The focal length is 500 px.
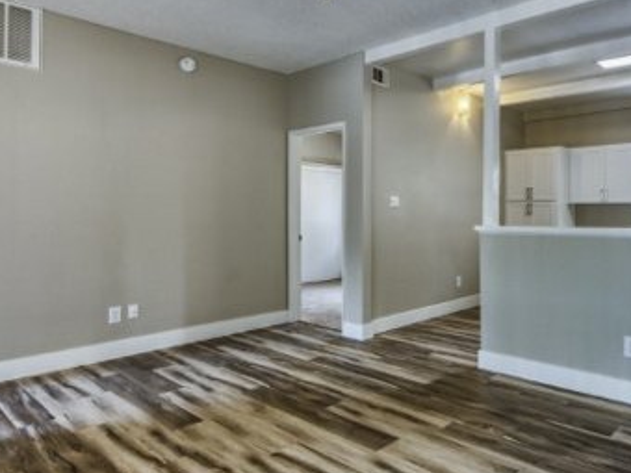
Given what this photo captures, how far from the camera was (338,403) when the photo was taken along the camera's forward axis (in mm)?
3137

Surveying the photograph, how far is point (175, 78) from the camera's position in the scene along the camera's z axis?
464 centimetres

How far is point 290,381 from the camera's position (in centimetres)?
360

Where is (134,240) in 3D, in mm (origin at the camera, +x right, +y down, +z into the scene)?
(-1433, 28, 4458)

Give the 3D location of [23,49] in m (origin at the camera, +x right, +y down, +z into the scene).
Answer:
(-2.00, -1.32, 3.94)

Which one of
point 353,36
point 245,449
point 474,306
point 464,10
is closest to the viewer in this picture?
point 245,449

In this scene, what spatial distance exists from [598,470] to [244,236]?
12.3 feet

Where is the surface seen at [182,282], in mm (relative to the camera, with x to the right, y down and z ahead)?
(-1121, 409, 4716)

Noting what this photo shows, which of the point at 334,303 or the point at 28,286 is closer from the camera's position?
the point at 28,286

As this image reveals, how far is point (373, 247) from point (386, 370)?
1.35 metres

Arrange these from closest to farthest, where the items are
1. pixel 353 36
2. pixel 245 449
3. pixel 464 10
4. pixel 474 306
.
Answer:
pixel 245 449 → pixel 464 10 → pixel 353 36 → pixel 474 306

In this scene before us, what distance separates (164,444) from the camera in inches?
108

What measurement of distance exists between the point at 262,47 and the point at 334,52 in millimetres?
641

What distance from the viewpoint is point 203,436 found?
9.21 feet

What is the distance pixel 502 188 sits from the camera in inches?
261

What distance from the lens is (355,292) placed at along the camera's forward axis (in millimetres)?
4663

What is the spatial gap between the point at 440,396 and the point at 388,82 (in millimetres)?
3014

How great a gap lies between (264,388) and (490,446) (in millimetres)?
1625

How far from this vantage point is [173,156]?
4.64 meters

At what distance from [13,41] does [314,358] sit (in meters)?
3.13

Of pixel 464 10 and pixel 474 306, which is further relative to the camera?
pixel 474 306

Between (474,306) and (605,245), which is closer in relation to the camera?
(605,245)

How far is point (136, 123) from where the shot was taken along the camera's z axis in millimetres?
4440
